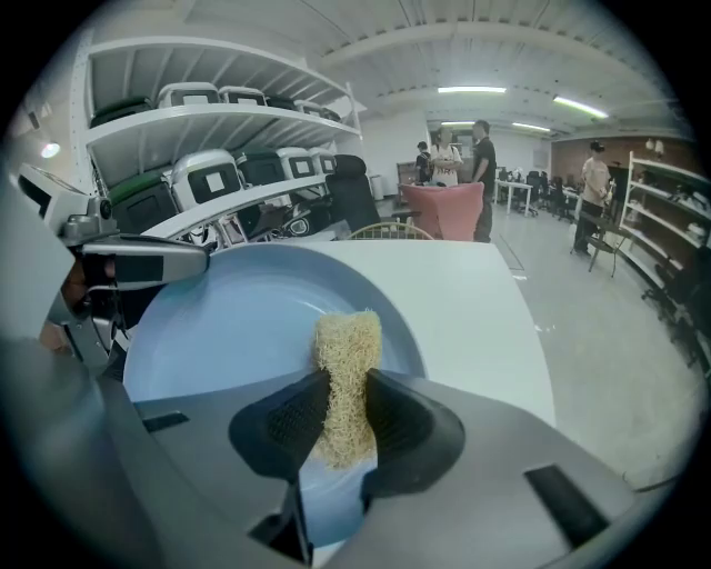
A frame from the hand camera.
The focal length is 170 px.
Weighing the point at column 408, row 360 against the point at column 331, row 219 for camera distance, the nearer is the point at column 408, row 360.
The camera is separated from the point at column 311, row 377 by 9.4 cm.
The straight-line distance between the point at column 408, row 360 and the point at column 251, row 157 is 106.3 cm.
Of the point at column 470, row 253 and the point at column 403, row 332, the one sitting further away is the point at column 470, row 253.
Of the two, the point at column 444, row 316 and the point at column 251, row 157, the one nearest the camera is the point at column 444, row 316.
